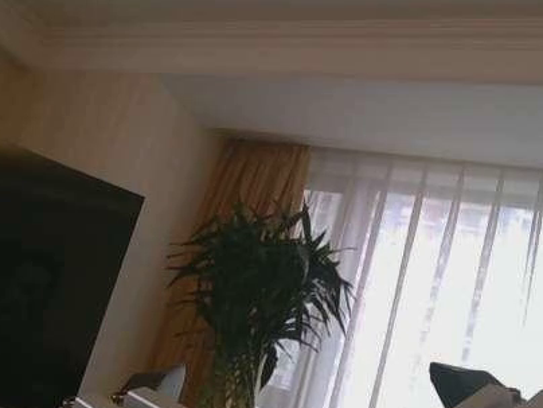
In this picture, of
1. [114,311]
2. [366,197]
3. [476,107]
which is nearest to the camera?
[476,107]

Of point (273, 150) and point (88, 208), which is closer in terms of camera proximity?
point (88, 208)

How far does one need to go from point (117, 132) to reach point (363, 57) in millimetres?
1145

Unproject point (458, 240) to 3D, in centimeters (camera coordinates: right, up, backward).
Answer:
(92.5, -18.0, -259.1)

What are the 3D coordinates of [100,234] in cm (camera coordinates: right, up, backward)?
(-68.6, -12.6, -212.9)

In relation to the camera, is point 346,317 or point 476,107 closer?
point 476,107

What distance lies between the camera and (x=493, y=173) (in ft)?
8.72

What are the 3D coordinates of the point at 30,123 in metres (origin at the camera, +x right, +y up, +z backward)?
(-1.203, 0.398, -2.699)

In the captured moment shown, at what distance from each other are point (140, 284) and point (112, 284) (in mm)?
516

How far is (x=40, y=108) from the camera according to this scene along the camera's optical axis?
271.2 centimetres

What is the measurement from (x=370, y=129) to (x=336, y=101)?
0.29 m

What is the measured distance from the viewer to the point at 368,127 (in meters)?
2.49

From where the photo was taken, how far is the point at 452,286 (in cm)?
251.1

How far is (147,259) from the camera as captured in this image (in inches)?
104.42

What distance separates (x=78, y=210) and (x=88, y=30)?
1.07 metres

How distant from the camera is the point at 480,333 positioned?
2.38 meters

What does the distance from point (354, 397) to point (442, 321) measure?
0.56m

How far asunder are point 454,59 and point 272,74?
2.377 feet

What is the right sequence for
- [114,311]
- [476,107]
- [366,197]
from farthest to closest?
1. [366,197]
2. [114,311]
3. [476,107]

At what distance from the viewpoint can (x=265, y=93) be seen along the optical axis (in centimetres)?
241.8

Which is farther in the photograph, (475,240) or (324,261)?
(475,240)

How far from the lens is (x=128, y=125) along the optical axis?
2463 mm

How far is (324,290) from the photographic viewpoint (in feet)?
7.11
